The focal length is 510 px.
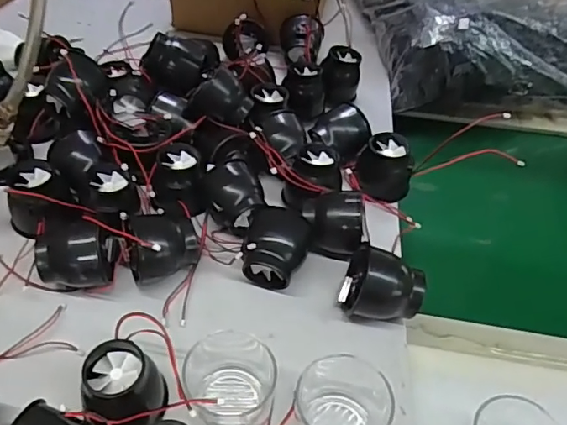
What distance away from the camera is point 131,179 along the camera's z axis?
0.44m

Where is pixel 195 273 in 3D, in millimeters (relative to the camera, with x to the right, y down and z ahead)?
(-74, 51, 424)

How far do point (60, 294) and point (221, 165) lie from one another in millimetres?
173

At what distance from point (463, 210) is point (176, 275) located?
910 mm

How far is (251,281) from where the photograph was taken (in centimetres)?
42.3

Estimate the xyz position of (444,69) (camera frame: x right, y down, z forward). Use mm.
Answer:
(190, -169, 617)

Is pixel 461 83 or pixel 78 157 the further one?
pixel 461 83

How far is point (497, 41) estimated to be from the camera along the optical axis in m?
0.63

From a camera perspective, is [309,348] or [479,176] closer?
[309,348]

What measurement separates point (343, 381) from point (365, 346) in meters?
0.04

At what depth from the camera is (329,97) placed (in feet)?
2.01

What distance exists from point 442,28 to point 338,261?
35.0 cm

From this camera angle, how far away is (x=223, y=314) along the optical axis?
407 millimetres

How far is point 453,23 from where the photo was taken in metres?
0.62

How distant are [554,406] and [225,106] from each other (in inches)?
14.62

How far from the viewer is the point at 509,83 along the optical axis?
64.3cm

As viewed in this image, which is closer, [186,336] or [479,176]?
[186,336]

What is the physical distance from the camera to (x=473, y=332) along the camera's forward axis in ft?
1.47

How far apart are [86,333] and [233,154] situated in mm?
206

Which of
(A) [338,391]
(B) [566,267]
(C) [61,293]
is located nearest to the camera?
(A) [338,391]

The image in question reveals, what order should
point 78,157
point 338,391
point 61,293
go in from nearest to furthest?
1. point 338,391
2. point 61,293
3. point 78,157

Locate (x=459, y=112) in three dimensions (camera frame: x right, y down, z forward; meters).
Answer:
(0.223, -0.127, 0.668)

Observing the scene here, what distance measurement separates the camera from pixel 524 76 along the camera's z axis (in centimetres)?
64.0
